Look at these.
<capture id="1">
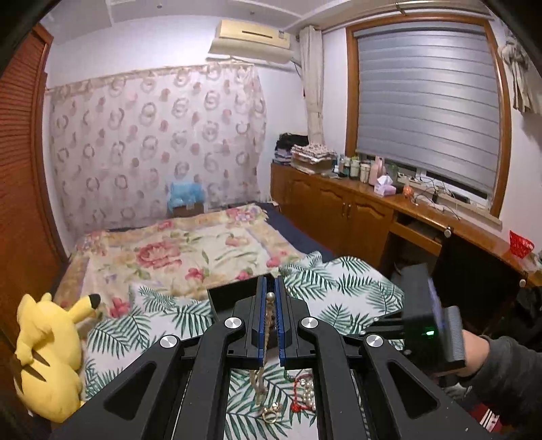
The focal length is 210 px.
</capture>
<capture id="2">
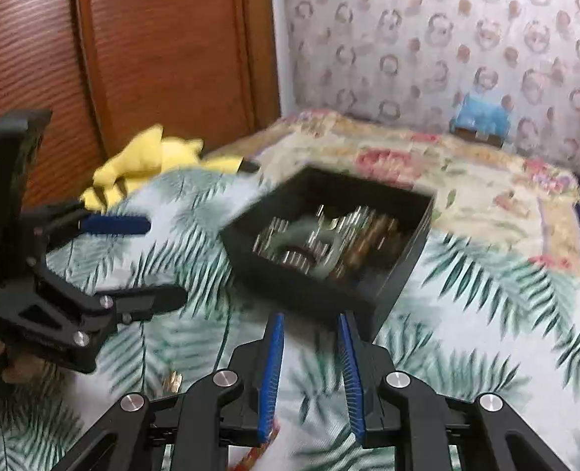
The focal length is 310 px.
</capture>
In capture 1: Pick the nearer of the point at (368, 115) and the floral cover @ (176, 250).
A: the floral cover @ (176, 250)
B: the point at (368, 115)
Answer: A
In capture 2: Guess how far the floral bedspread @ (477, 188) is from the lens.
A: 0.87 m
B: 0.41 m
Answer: A
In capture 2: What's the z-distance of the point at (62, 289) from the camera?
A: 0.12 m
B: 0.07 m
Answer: A
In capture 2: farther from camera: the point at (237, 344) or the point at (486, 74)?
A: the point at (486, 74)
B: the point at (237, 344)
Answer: A
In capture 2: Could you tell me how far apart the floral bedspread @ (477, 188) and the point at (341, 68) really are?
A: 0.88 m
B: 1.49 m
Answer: B
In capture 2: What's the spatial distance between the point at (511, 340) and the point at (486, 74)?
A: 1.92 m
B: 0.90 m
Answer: A
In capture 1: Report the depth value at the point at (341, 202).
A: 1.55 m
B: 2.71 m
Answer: A
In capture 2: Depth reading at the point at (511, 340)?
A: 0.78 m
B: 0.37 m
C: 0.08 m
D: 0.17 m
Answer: D
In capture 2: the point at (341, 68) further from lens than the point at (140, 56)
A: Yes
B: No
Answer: A
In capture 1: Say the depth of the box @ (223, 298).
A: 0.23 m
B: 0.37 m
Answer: B
